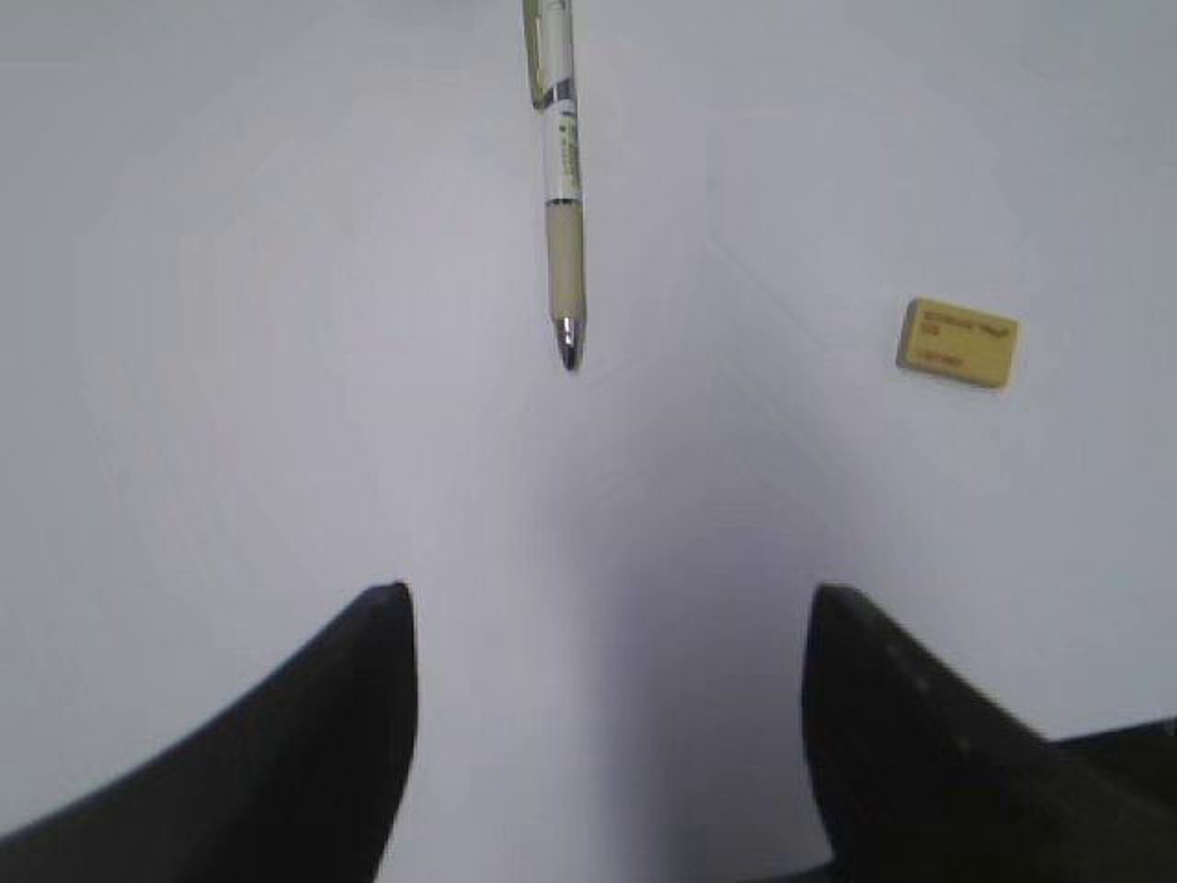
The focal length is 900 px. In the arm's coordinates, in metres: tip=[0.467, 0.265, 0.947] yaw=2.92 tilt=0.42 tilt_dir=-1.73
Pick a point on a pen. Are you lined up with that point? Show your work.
Pen: pixel (565, 157)
Going straight down, the gripper lands at: (612, 531)
Error right in the image ≈ -0.016 m
Error up in the image ≈ 0.122 m
Image right, in the arm's axes = (cos(yaw), sin(yaw)) = (cos(2.92), sin(2.92)) = (-0.976, 0.220)
Image up, in the arm's axes = (-sin(yaw), cos(yaw)) = (-0.220, -0.976)
Move = error right · image right + error up · image up = -0.016 · (-0.976, 0.220) + 0.122 · (-0.220, -0.976) = (-0.011, -0.123) m
New position = tip + move = (0.467, 0.265) + (-0.011, -0.123) = (0.456, 0.142) m
Length of the move = √((-0.011)² + (-0.123)²) = 0.123 m
Lined up (within 0.02 m)? 0.123 ≥ 0.02, so no
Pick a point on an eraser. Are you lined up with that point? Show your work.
Eraser: pixel (953, 341)
Going straight down, the gripper lands at: (612, 531)
Error right in the image ≈ 0.106 m
Error up in the image ≈ 0.062 m
Image right, in the arm's axes = (cos(yaw), sin(yaw)) = (cos(2.92), sin(2.92)) = (-0.976, 0.220)
Image up, in the arm's axes = (-sin(yaw), cos(yaw)) = (-0.220, -0.976)
Move = error right · image right + error up · image up = 0.106 · (-0.976, 0.220) + 0.062 · (-0.220, -0.976) = (-0.117, -0.037) m
New position = tip + move = (0.467, 0.265) + (-0.117, -0.037) = (0.350, 0.228) m
Length of the move = √((-0.117)² + (-0.037)²) = 0.123 m
Lined up (within 0.02 m)? 0.123 ≥ 0.02, so no
